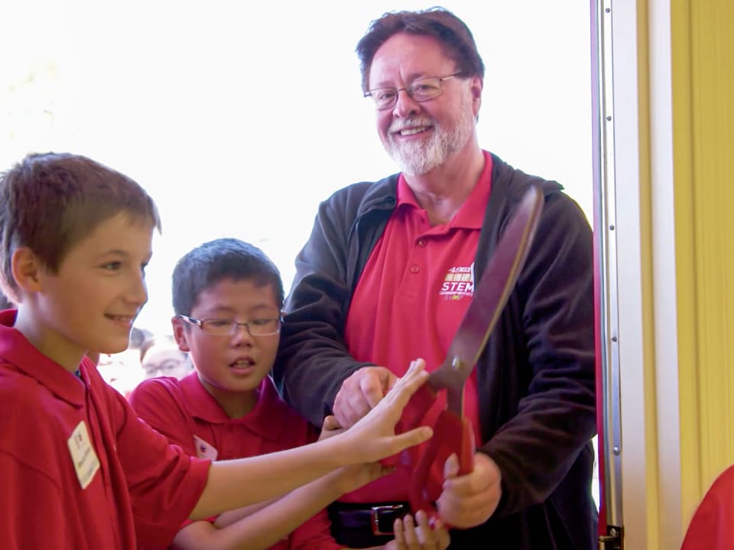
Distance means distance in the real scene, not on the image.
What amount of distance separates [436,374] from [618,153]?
45 centimetres

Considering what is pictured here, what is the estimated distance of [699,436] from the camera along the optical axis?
1.17m

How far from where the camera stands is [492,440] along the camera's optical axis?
128 cm

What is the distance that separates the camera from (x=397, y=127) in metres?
1.44

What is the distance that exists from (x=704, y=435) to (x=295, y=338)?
0.67 m

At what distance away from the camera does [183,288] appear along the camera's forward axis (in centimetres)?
142

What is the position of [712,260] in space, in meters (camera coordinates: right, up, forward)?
(0.51, 0.02, 1.19)

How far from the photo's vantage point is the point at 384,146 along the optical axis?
147 cm

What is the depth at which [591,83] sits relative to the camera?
4.38 ft

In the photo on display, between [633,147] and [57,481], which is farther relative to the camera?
[633,147]

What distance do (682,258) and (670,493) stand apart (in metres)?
0.34

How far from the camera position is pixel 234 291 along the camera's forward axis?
1389mm

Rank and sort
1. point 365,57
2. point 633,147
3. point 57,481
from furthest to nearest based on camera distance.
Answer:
point 365,57, point 633,147, point 57,481

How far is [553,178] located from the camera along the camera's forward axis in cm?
146

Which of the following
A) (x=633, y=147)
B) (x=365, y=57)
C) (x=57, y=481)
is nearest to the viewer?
(x=57, y=481)

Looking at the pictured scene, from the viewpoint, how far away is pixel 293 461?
1.16 m

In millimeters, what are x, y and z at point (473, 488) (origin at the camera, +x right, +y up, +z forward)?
(158, -317, 1197)

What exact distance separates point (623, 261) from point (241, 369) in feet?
2.14

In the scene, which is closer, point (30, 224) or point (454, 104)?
point (30, 224)

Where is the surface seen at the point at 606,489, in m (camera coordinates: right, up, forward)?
(0.38, -0.34, 1.27)

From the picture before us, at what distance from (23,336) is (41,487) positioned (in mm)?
193

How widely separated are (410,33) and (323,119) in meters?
0.27
